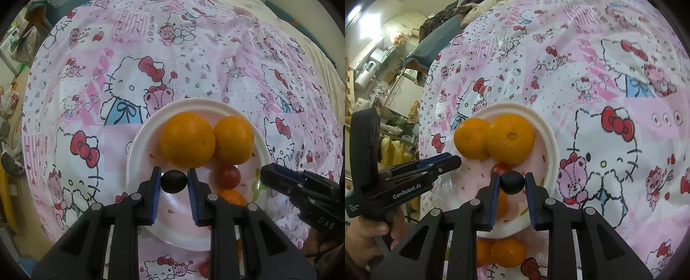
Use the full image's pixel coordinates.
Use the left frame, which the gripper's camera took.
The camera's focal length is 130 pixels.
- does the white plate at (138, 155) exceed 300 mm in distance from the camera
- no
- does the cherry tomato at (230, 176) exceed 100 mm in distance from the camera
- yes
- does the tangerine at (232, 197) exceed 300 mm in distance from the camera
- no
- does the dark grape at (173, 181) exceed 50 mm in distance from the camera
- yes
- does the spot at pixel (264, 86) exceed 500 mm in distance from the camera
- no
